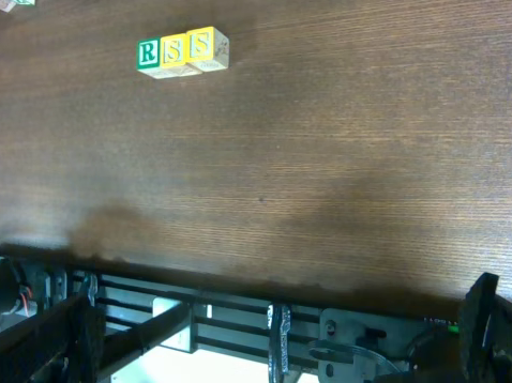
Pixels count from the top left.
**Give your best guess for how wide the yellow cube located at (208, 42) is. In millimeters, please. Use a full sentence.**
The estimated width of the yellow cube located at (208, 42) is 39 millimeters.

